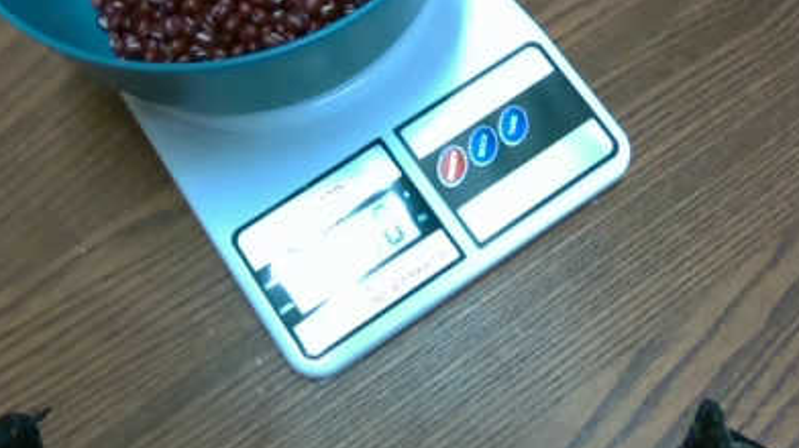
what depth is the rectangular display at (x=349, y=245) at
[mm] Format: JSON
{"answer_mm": 244}

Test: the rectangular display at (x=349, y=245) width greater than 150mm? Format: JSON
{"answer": false}

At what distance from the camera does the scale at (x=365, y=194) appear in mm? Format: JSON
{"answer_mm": 248}

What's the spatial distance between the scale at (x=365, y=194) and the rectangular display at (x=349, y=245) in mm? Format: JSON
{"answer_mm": 20}

